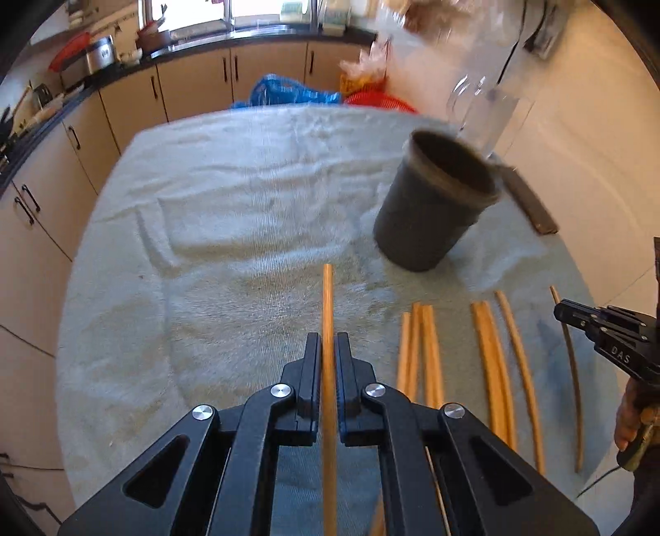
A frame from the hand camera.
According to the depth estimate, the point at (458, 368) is 17.5 cm from the camera.
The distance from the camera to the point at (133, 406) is 12.5 cm.
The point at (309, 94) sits 58.3 cm from the camera.
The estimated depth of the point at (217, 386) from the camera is 14.8 cm.
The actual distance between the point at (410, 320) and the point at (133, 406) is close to 22.6 cm.
